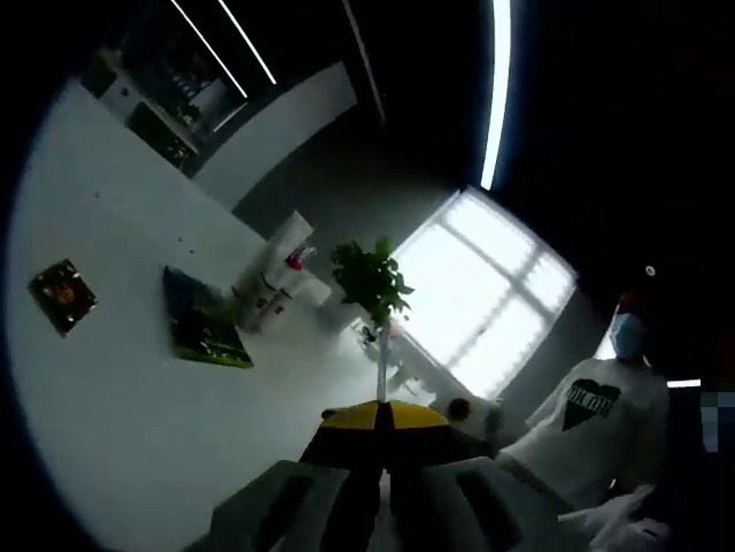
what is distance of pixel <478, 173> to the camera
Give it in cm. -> 251.8 cm
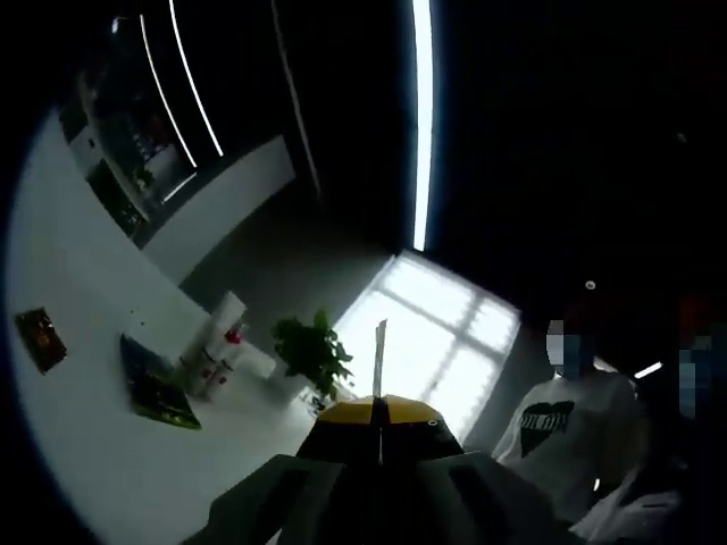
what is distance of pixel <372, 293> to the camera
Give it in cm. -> 265.6 cm
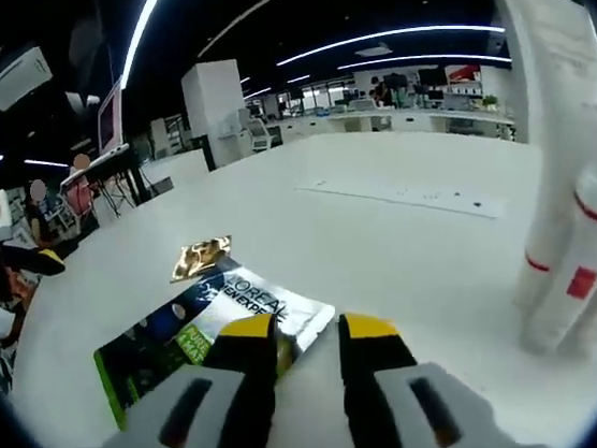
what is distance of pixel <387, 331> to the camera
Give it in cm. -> 9.0 cm
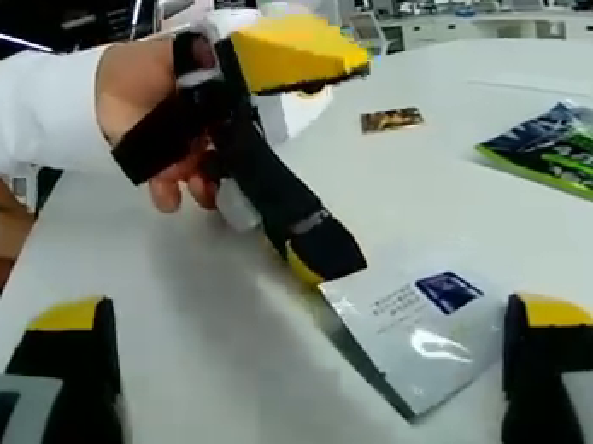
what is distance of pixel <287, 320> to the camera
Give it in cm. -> 14.9 cm
